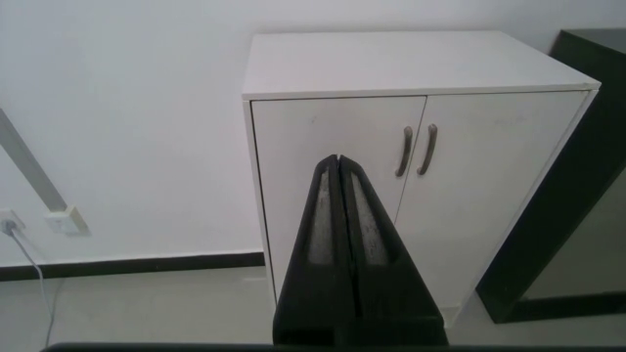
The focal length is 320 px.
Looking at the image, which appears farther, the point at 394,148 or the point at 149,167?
the point at 149,167

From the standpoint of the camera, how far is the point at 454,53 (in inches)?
18.54

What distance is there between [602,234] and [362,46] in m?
0.575

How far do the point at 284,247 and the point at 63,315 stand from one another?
73.6cm

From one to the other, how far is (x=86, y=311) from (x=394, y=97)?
0.963 meters

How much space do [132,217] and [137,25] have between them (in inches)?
18.58

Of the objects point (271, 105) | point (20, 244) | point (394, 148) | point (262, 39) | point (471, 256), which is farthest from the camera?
point (20, 244)

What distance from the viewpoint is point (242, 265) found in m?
0.942

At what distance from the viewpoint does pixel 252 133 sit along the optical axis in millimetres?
383

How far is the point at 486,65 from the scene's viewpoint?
437mm

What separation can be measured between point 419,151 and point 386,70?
11.7cm

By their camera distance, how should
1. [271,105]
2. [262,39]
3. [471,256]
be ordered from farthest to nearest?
[471,256] → [262,39] → [271,105]

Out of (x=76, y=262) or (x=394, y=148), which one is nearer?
(x=394, y=148)

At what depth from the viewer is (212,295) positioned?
2.905ft

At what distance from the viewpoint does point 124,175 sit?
71.4cm

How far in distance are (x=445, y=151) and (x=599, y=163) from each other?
11.67 inches

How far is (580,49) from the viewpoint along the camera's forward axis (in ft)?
1.811

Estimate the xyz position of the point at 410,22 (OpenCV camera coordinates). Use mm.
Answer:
(173, -280, 563)

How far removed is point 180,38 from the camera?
1.787 feet

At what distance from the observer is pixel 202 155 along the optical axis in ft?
2.286

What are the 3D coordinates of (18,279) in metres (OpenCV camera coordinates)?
(-0.839, 0.280, 0.904)

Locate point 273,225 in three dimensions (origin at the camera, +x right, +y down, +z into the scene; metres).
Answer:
(-0.061, 0.069, 0.496)
